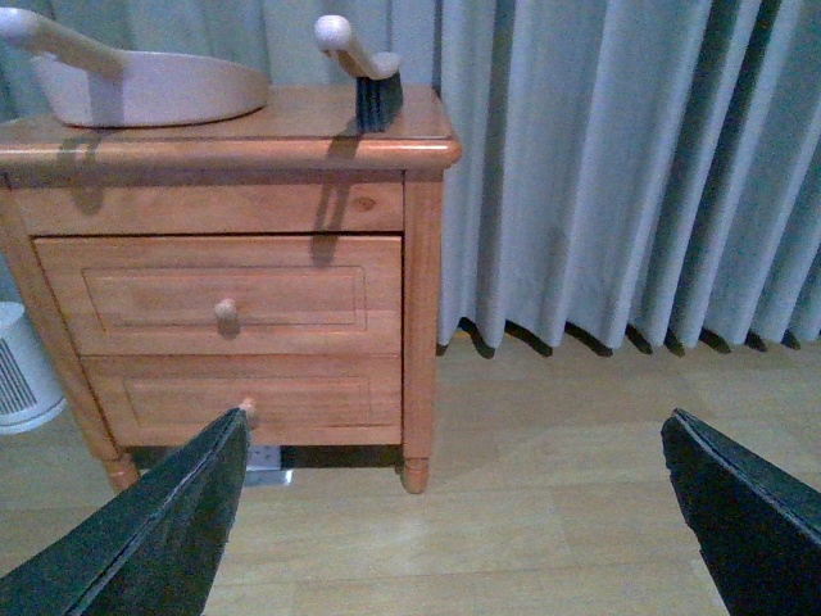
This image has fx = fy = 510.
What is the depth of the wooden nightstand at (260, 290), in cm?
53.8
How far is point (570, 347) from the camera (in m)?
1.08
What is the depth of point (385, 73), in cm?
49.2
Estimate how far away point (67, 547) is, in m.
0.07
